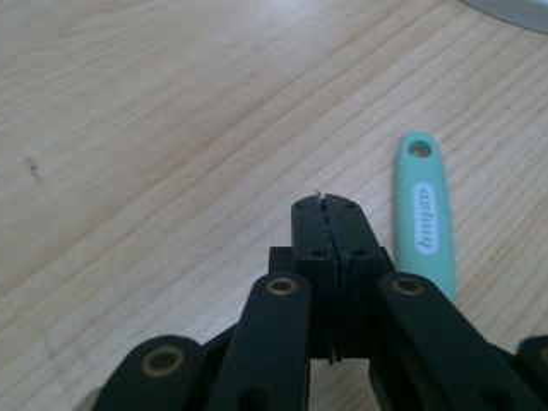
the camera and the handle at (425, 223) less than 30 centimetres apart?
Yes.
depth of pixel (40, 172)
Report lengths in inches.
6.1
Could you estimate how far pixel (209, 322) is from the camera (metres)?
0.122
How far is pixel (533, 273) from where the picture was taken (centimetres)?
11.5
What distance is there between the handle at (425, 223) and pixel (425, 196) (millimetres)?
10
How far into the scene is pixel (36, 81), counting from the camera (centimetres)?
17.6
